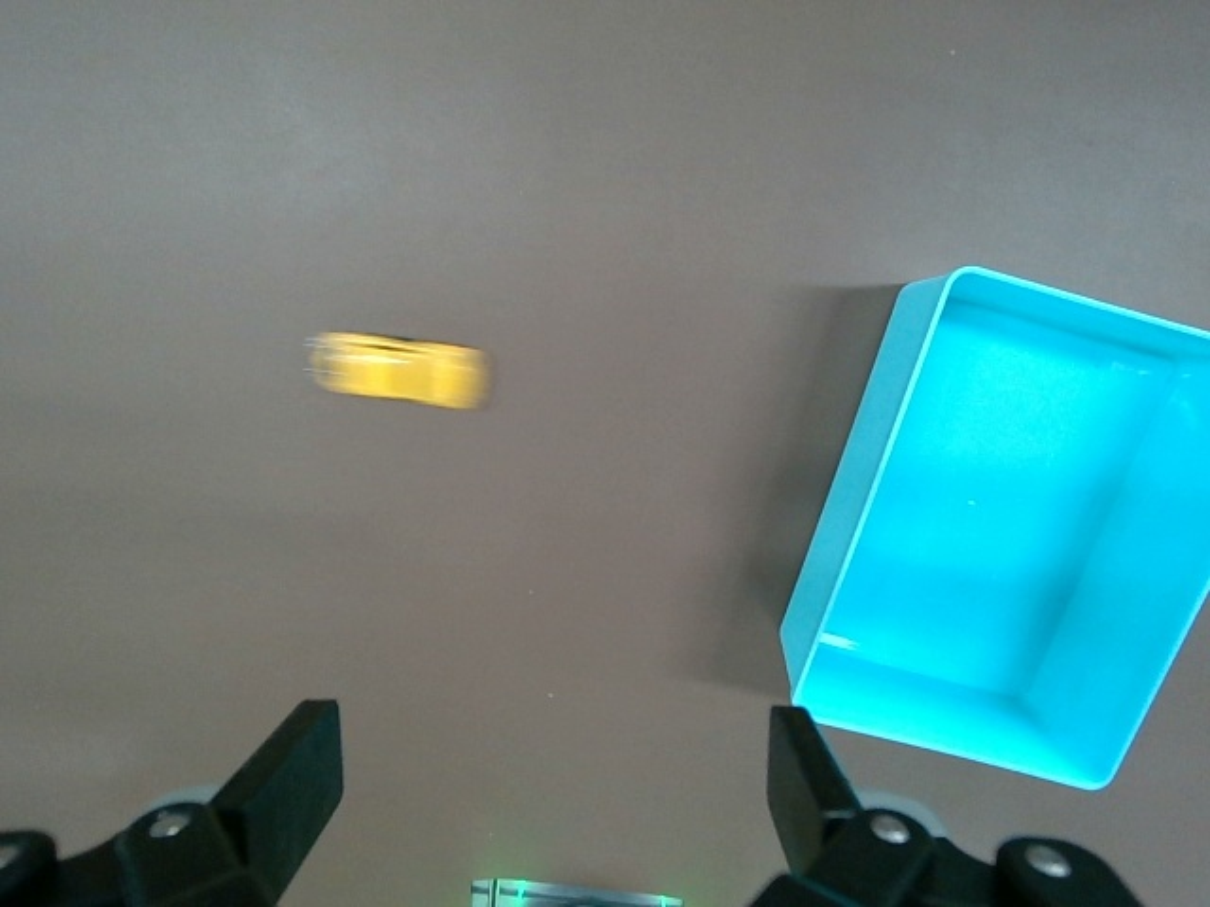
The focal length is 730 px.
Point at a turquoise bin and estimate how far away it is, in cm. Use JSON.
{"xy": [997, 596], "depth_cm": 59.0}
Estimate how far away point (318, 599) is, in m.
0.605
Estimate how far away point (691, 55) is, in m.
0.504
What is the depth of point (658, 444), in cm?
56.8
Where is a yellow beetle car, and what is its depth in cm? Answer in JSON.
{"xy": [430, 373], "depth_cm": 55.9}
